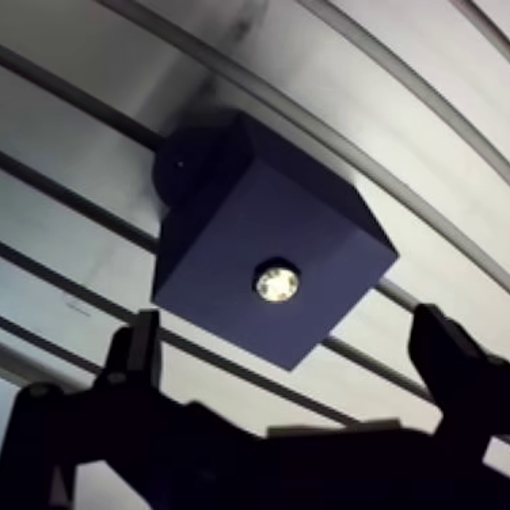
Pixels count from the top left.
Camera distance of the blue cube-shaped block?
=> Around 19.3 cm
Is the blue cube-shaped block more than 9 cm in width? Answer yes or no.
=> Yes
